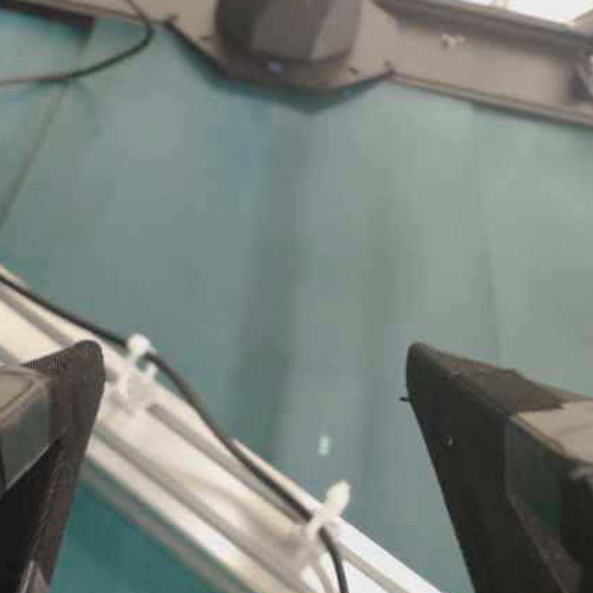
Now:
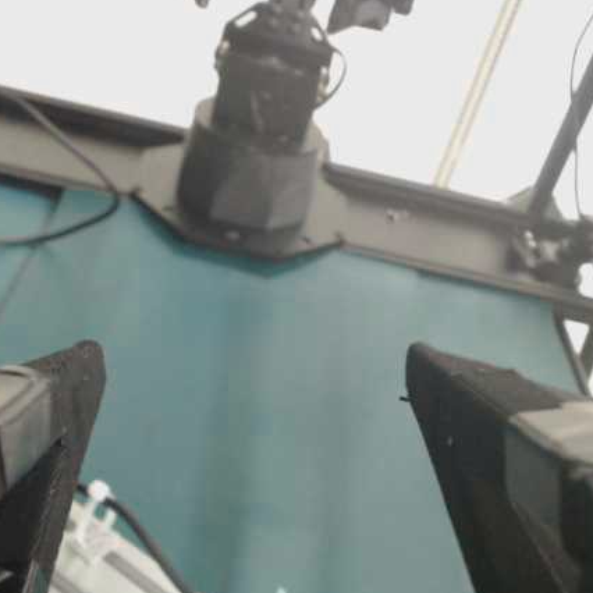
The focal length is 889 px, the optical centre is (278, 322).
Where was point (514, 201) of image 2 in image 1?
[580, 22]
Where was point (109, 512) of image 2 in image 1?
[150, 366]
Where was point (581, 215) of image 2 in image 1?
out of view
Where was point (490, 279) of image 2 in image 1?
[551, 111]
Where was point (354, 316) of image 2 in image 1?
[403, 154]
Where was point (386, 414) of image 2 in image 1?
[435, 258]
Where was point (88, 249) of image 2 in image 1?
[123, 85]
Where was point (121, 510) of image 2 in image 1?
[162, 364]
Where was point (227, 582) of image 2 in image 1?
[270, 431]
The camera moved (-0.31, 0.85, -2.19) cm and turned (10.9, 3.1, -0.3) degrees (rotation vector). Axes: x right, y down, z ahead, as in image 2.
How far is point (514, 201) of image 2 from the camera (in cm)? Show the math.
Same point in image 1: (580, 22)
Lens distortion: small
Corrected for the turn = (580, 22) rotated by (-10.9, -3.1, 0.3) degrees = (516, 206)
Parallax in y = 206 - 201 = 5 px, too small to triangulate
Estimated depth ≈ 99.1 cm
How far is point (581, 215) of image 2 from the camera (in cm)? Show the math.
Same point in image 1: out of view, so can't triangulate
Estimated depth ≈ 90.8 cm
